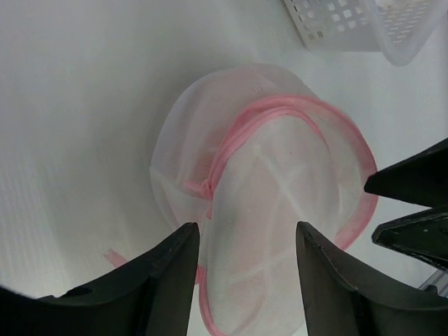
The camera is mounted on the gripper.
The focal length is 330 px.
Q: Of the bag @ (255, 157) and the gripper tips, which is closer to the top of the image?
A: the bag @ (255, 157)
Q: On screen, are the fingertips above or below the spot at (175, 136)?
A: below
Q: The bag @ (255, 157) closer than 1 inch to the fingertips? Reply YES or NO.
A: NO
